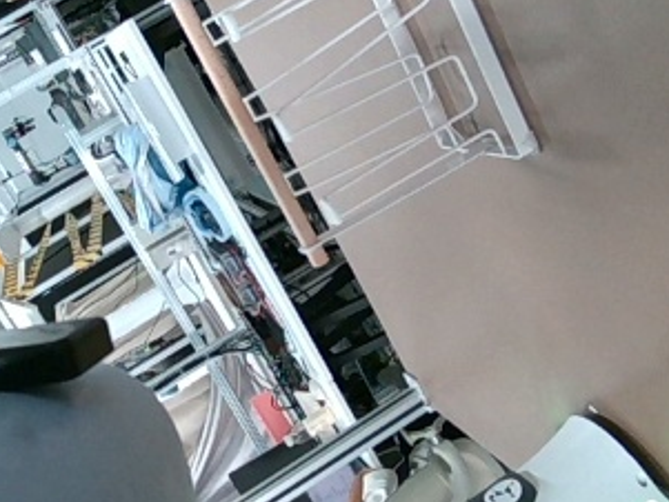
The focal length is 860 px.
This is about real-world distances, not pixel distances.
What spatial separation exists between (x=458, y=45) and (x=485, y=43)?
0.149 feet

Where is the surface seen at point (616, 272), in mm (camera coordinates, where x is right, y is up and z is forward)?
(212, -16, 677)

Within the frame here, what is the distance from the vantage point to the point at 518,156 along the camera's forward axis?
69.2cm

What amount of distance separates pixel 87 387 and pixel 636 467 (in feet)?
2.478

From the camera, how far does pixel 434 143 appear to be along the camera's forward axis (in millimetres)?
847

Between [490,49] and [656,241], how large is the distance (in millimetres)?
179

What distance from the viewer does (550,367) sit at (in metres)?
0.924

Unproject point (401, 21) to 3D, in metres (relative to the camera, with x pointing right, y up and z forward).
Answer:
(0.051, 0.181, 0.689)

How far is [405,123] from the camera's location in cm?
88.7

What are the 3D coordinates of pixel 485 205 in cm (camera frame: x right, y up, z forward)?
(14.0, 4.3, 83.3)

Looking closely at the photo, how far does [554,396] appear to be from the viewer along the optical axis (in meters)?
0.963

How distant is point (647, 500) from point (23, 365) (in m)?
0.765

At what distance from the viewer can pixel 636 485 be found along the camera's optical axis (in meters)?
0.821

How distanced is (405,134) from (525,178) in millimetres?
202

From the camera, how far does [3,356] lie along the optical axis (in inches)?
6.26

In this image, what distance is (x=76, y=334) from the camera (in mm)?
165

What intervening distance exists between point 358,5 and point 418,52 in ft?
0.310

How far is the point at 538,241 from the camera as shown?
772 millimetres
